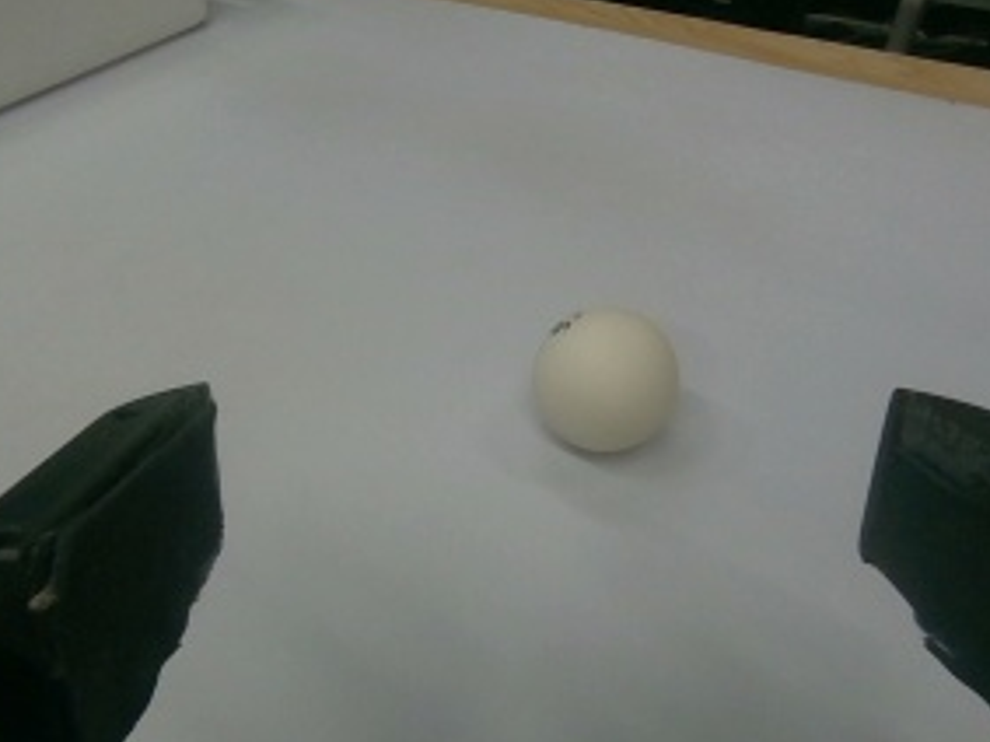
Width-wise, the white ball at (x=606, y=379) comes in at 3.8 cm.
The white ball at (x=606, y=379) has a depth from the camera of 19.6 cm.
